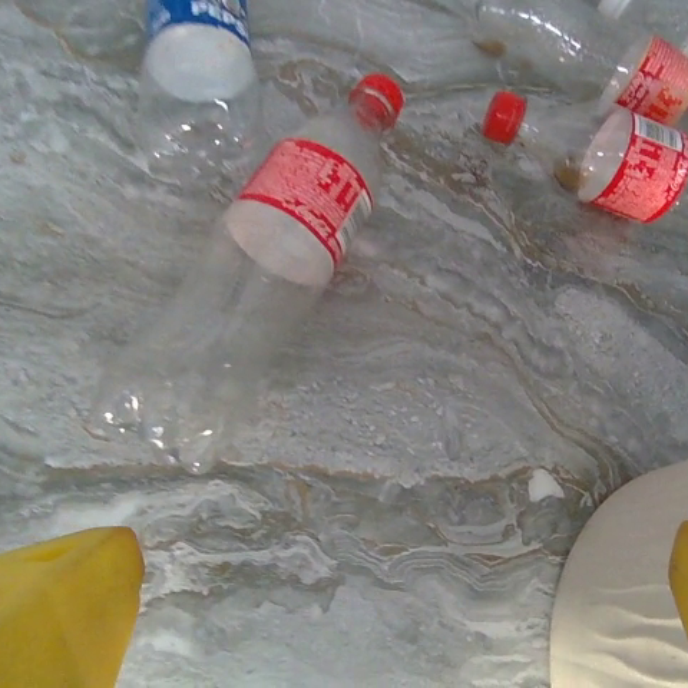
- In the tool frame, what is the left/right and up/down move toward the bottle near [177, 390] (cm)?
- Left: 11.0 centimeters, down: 6.7 centimeters.
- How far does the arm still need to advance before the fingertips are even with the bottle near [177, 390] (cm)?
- 16.8 centimeters.
